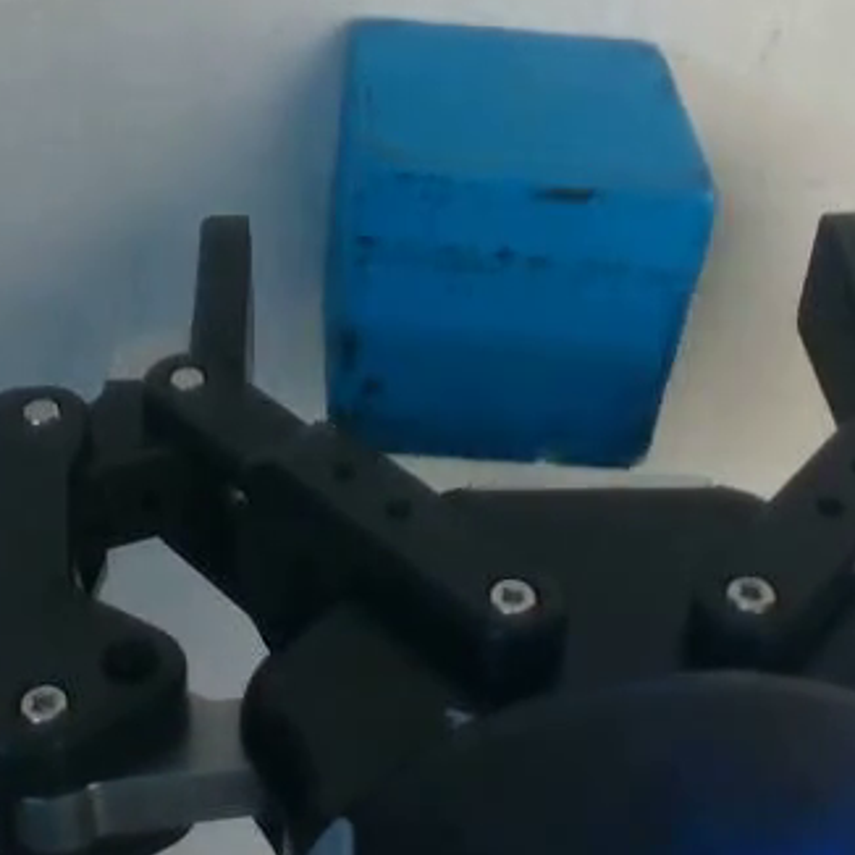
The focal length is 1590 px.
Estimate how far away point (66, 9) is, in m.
0.251
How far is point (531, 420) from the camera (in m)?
0.233
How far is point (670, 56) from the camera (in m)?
0.257
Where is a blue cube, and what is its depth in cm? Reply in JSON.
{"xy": [525, 190], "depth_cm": 21.1}
